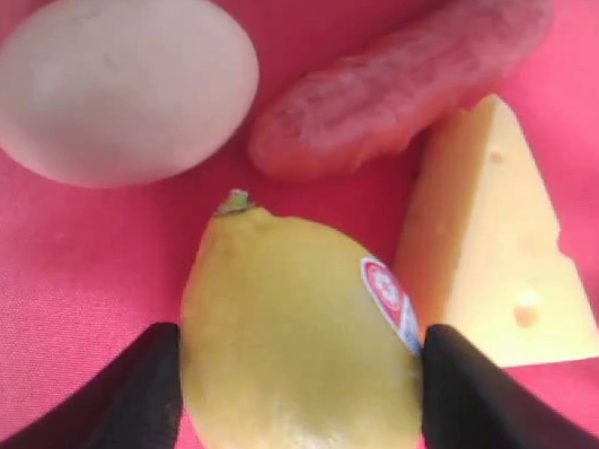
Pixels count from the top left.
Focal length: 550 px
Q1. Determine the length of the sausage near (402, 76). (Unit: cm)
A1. 9 cm.

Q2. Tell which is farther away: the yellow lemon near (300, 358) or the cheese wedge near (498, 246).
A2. The cheese wedge.

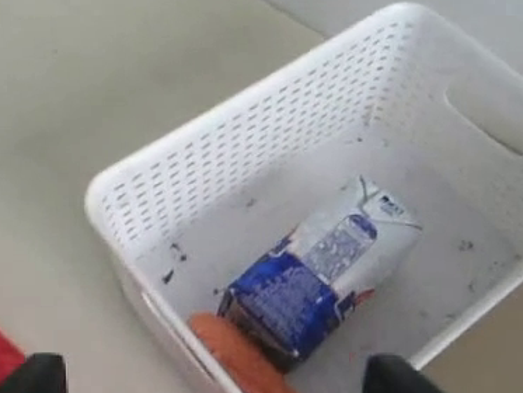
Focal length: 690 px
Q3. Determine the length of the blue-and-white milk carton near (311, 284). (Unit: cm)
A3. 10 cm.

